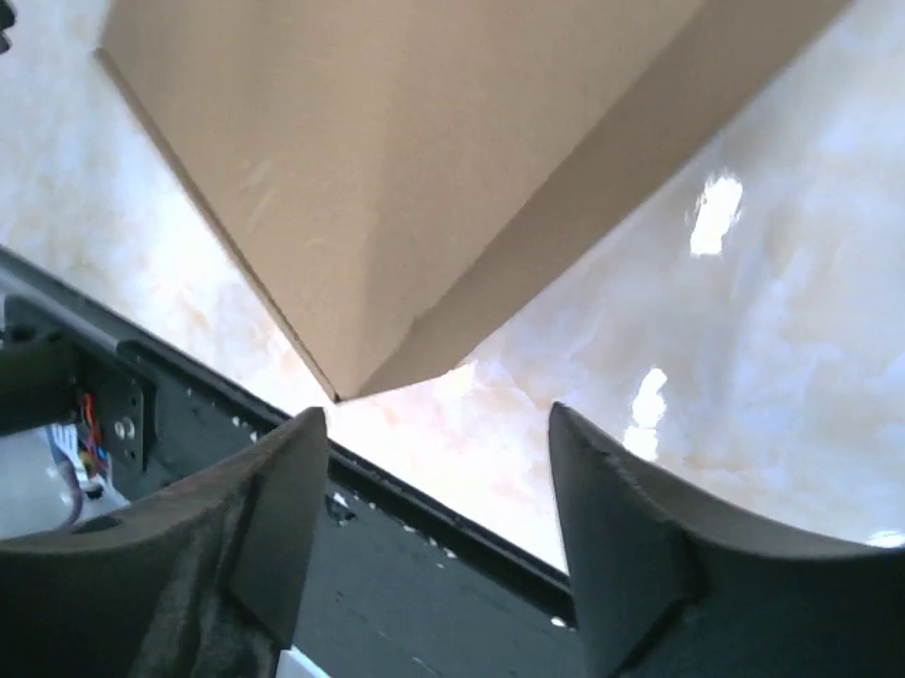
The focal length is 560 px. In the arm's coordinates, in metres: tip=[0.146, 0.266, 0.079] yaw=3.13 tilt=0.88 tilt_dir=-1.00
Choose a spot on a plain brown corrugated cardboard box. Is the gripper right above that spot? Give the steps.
Plain brown corrugated cardboard box: pixel (403, 163)
Spot straight below the gripper: (546, 371)
Error right in the image: about -0.016 m
Error up in the image: about 0.068 m
Image right, in the arm's axes = (cos(yaw), sin(yaw)) = (cos(3.13), sin(3.13)) = (-1.000, 0.012)
Image up, in the arm's axes = (-sin(yaw), cos(yaw)) = (-0.012, -1.000)
Move = error right * image right + error up * image up = -0.016 * (-1.000, 0.012) + 0.068 * (-0.012, -1.000) = (0.015, -0.068) m
New position = tip + move = (0.146, 0.266) + (0.015, -0.068) = (0.161, 0.198) m
Distance to move = sqrt(0.015^2 + (-0.068)^2) = 0.070 m
Lined up (within 0.02 m)? 0.070 >= 0.02, so no
